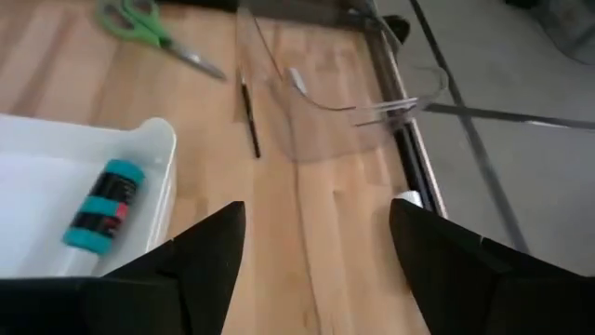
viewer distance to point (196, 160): 31.9cm.
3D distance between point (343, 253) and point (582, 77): 301.4cm.
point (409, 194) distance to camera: 32.3cm.
